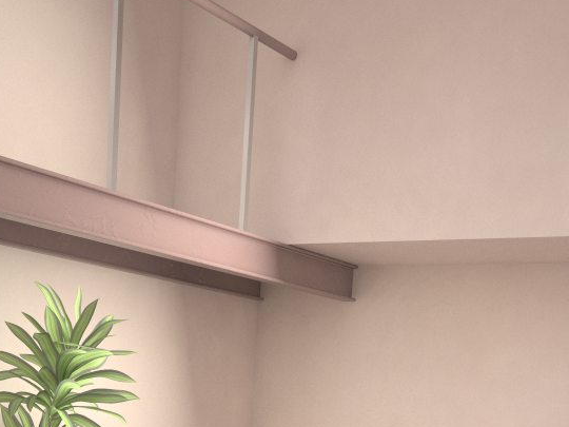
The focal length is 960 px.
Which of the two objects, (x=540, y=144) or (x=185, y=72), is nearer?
(x=540, y=144)

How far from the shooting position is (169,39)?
592 centimetres

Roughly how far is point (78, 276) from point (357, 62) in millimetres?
1758

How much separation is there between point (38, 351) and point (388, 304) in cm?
217

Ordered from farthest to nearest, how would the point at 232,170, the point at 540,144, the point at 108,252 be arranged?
the point at 232,170, the point at 108,252, the point at 540,144

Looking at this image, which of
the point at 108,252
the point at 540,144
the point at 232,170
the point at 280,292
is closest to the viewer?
the point at 540,144

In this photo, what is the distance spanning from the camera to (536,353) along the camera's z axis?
5.02 meters

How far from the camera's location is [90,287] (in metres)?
5.16

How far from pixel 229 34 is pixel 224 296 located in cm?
141

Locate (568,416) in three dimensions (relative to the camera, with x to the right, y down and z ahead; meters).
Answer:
(1.47, 0.99, 4.84)

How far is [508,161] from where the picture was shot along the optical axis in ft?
15.1

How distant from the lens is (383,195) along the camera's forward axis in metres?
4.99

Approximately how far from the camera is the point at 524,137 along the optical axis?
4.59 metres

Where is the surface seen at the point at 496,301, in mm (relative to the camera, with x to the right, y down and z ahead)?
(1141, 438, 5234)

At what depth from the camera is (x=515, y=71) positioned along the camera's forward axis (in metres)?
4.69

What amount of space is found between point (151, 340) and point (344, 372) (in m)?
1.14

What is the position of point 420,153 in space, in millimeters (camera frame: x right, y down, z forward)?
(660, -280, 4909)

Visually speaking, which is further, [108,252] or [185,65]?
[185,65]

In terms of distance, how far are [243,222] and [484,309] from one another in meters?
1.37

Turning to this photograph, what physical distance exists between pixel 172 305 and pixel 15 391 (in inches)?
46.0

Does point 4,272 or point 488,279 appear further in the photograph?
point 488,279

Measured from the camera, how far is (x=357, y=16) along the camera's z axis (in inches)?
208

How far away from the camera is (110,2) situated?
18.4 ft
